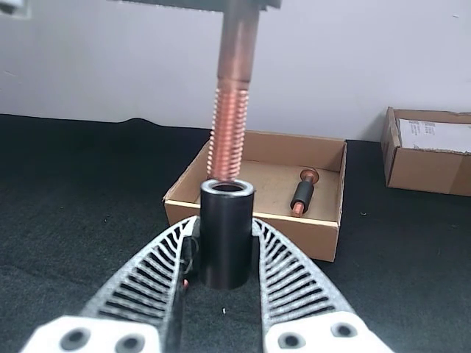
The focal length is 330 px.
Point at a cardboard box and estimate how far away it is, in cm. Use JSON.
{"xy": [275, 158], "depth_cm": 42.2}
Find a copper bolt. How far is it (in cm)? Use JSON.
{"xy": [238, 87], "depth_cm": 10.2}
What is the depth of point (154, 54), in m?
0.495
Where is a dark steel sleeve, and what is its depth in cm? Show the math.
Location: (226, 201)
Edges: (224, 288), (227, 183)
Apparent span = √((227 − 224)² + (288 − 183)²) = 105 px
Real span ≈ 3.7 cm
Distance = focal length × real span ÷ apparent span = 330 × 3.7 ÷ 105 = 11.6 cm
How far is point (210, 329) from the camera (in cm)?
24.6
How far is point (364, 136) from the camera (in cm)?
47.9
